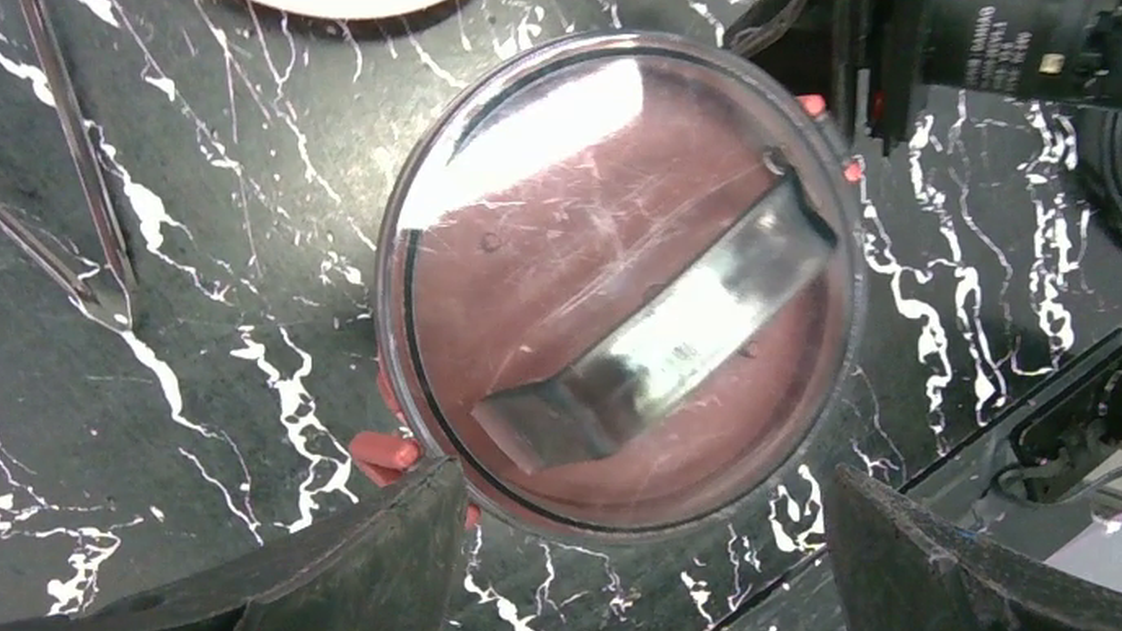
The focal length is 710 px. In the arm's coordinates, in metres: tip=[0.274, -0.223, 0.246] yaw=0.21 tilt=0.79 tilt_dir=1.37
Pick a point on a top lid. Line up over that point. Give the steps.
Top lid: pixel (620, 266)
Going straight down, the gripper lands at: (619, 454)
Error right in the image ≈ 0.012 m
Error up in the image ≈ 0.043 m
Image right, in the arm's axes = (cos(yaw), sin(yaw)) = (cos(0.21), sin(0.21)) = (0.978, 0.208)
Image up, in the arm's axes = (-sin(yaw), cos(yaw)) = (-0.208, 0.978)
Move = error right * image right + error up * image up = 0.012 * (0.978, 0.208) + 0.043 * (-0.208, 0.978) = (0.003, 0.045) m
New position = tip + move = (0.274, -0.223) + (0.003, 0.045) = (0.277, -0.178) m
Length of the move = sqrt(0.003^2 + 0.045^2) = 0.045 m
Lined up before moving (within 0.02 m)? 0.045 >= 0.02, so no
